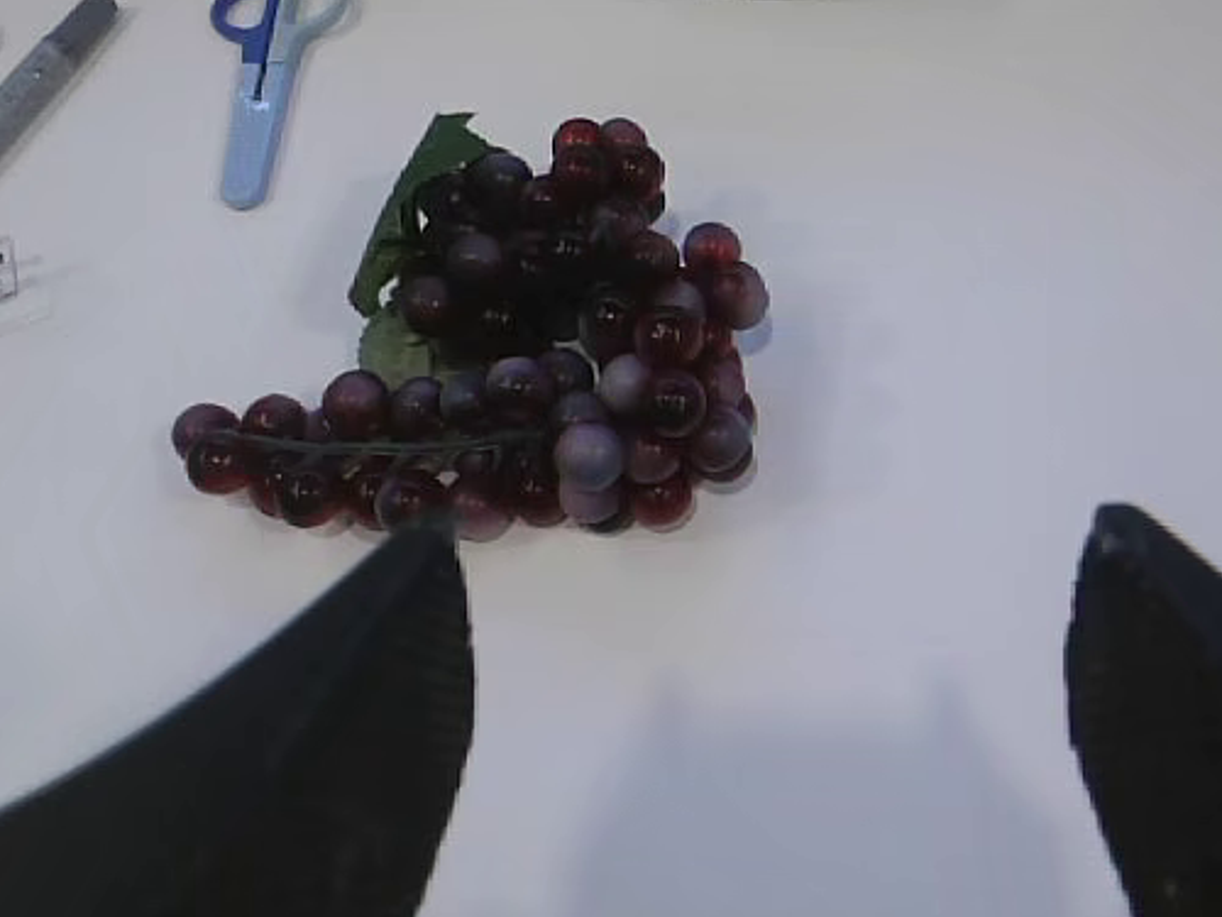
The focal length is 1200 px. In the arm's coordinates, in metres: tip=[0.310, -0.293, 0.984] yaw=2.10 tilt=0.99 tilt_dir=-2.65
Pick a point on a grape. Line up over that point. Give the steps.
Grape: at (516, 353)
Spot straight below the gripper: (701, 853)
Offset right in the image ≈ -0.059 m
Offset up in the image ≈ 0.137 m
Image right, in the arm's axes = (cos(yaw), sin(yaw)) = (cos(2.10), sin(2.10)) = (-0.505, 0.863)
Image up, in the arm's axes = (-sin(yaw), cos(yaw)) = (-0.863, -0.505)
Move = offset right × image right + offset up × image up = -0.059 × (-0.505, 0.863) + 0.137 × (-0.863, -0.505) = (-0.088, -0.120) m
Goal = tip + move = (0.310, -0.293) + (-0.088, -0.120) = (0.222, -0.413) m
Distance to move = √((-0.088)² + (-0.120)²) = 0.149 m
Lined up to begin with (within 0.02 m)? 0.149 ≥ 0.02, so no
